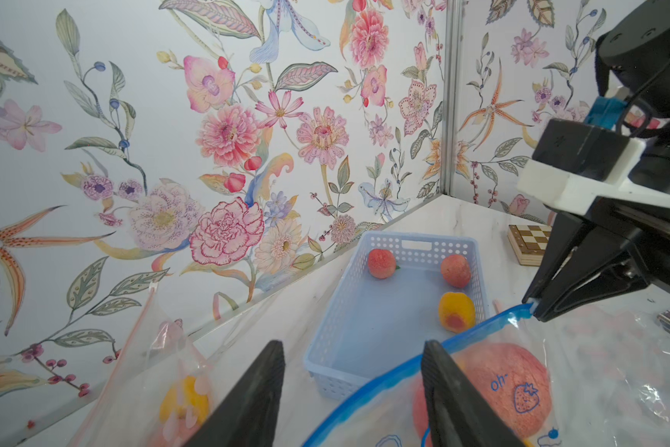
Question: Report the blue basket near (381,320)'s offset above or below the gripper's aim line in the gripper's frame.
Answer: 31.6 cm down

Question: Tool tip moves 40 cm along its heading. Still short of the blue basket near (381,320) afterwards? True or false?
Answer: false

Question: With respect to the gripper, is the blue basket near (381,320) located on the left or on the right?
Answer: right

